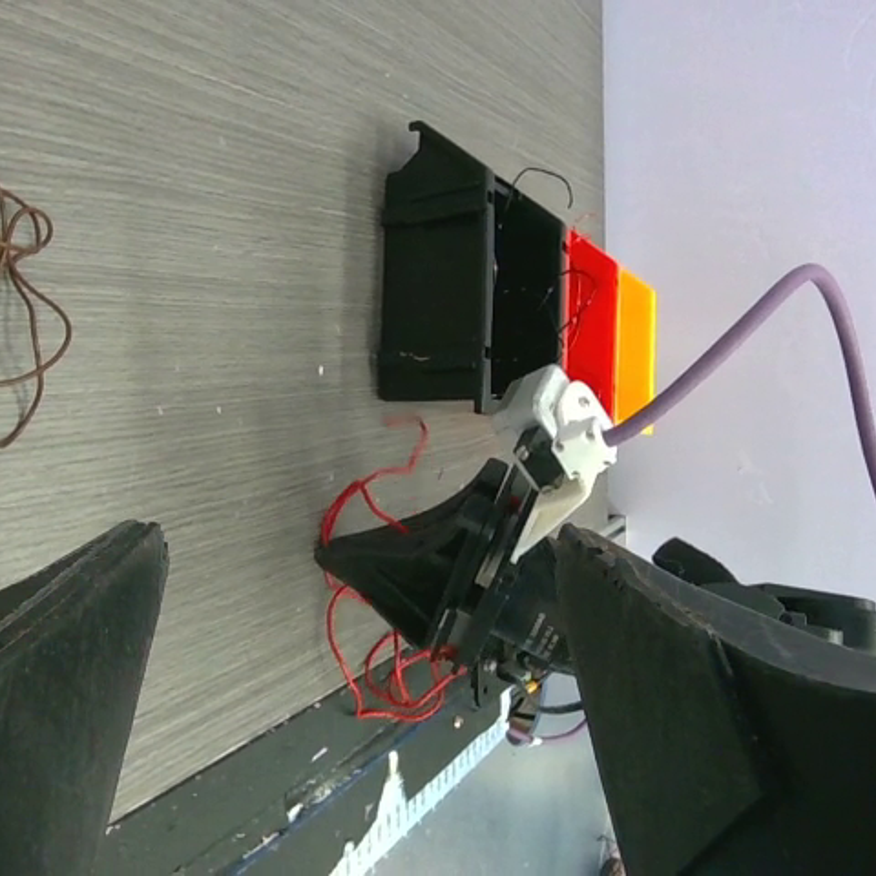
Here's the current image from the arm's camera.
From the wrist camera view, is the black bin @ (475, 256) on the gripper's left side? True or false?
false
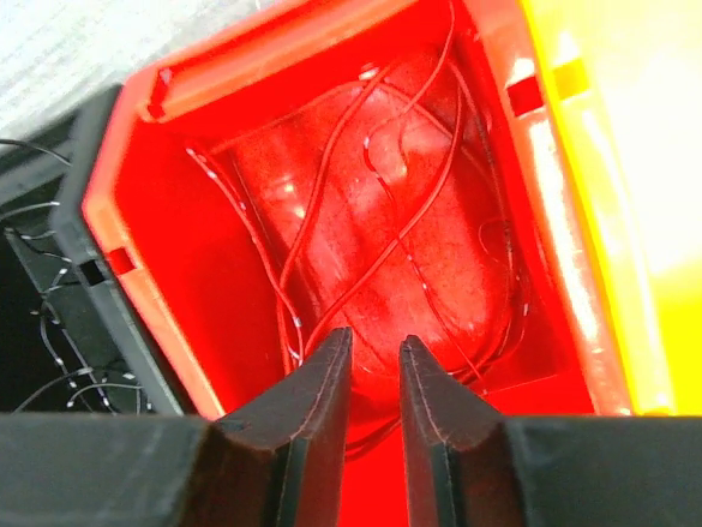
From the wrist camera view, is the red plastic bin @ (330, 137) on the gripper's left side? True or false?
true
